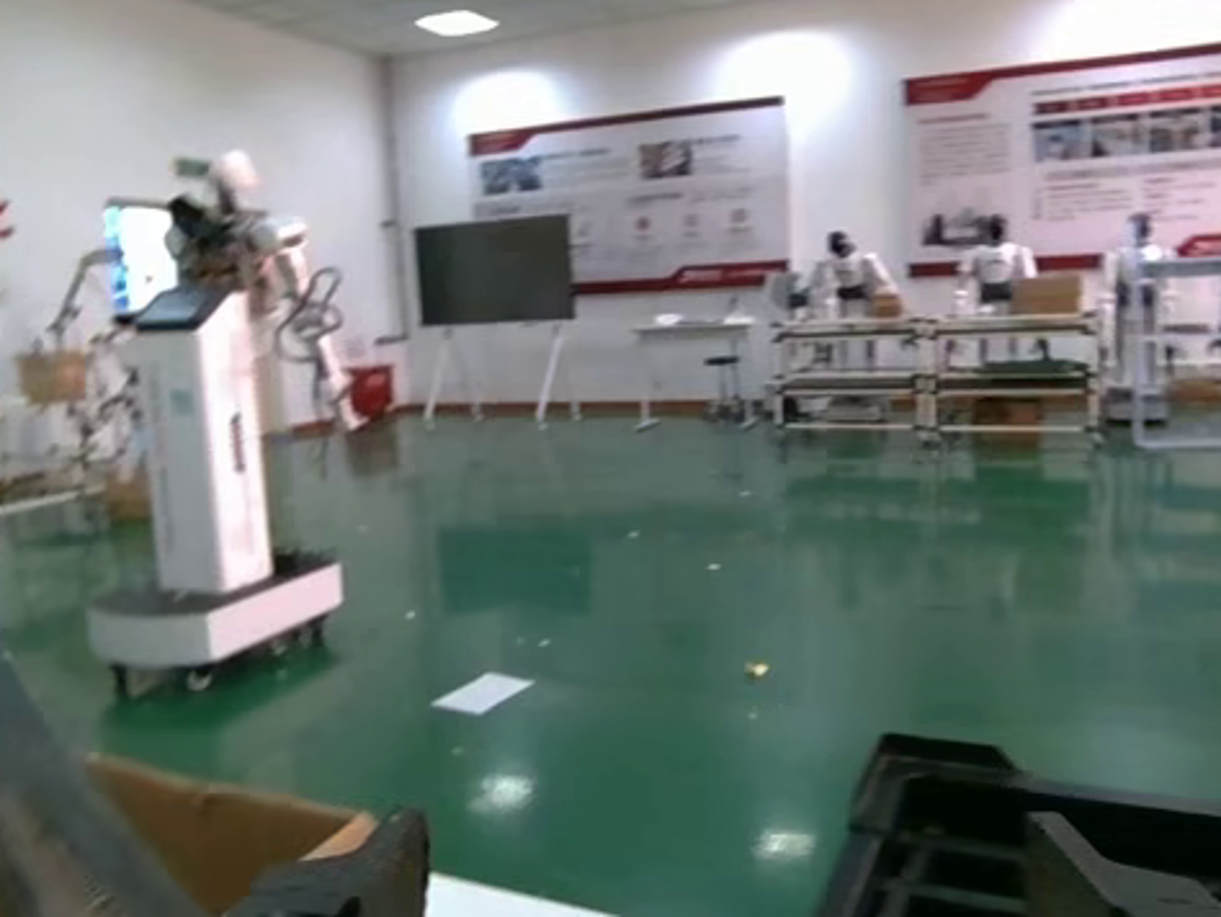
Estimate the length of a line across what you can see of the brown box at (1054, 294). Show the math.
Real size ~ 40.9 cm
Endpoints: (1013, 294), (1083, 294)
Size in the image = 1083 - 1013 = 70 px
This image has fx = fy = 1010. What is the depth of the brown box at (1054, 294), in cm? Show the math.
Distance = focal length * real size / size in the image = 1010 * 40.9 / 70 = 590.1 cm
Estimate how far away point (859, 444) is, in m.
6.438
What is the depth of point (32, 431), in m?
5.657
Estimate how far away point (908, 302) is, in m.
7.299
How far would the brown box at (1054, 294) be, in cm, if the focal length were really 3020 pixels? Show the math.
Distance = focal length * real size / size in the image = 3020 * 40.9 / 70 = 1764.5 cm
